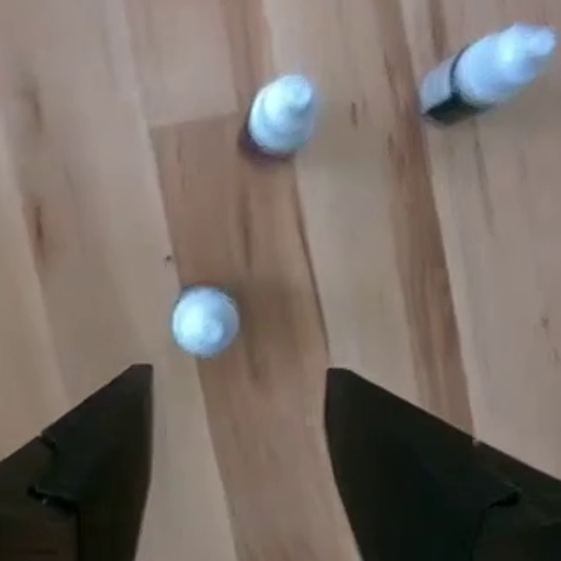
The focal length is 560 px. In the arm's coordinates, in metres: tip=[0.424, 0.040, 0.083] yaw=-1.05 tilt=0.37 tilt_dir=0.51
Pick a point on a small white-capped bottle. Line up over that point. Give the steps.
Small white-capped bottle: at (204, 316)
Going straight down, the gripper lands at: (230, 360)
Error right in the image: about -0.009 m
Error up in the image: about 0.014 m
Image right, in the arm's axes = (cos(yaw), sin(yaw)) = (cos(-1.05), sin(-1.05)) = (0.498, -0.867)
Image up, in the arm's axes = (-sin(yaw), cos(yaw)) = (0.867, 0.498)
Move = error right * image right + error up * image up = -0.009 * (0.498, -0.867) + 0.014 * (0.867, 0.498) = (0.008, 0.015) m
Goal = tip + move = (0.424, 0.040) + (0.008, 0.015) = (0.432, 0.055) m
Distance to move = sqrt(0.008^2 + 0.015^2) = 0.017 m
Lined up already (within 0.02 m)? 0.017 < 0.02, so yes
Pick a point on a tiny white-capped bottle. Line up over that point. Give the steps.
Tiny white-capped bottle: at (494, 68)
Going straight down, the gripper lands at: (230, 360)
Error right in the image: about 0.066 m
Error up in the image: about 0.080 m
Image right, in the arm's axes = (cos(yaw), sin(yaw)) = (cos(-1.05), sin(-1.05)) = (0.498, -0.867)
Image up, in the arm's axes = (-sin(yaw), cos(yaw)) = (0.867, 0.498)
Move = error right * image right + error up * image up = 0.066 * (0.498, -0.867) + 0.080 * (0.867, 0.498) = (0.102, -0.017) m
Goal = tip + move = (0.424, 0.040) + (0.102, -0.017) = (0.526, 0.023) m
Distance to move = sqrt(0.102^2 + (-0.017)^2) = 0.103 m
Lined up already (within 0.02 m)? 0.103 >= 0.02, so no
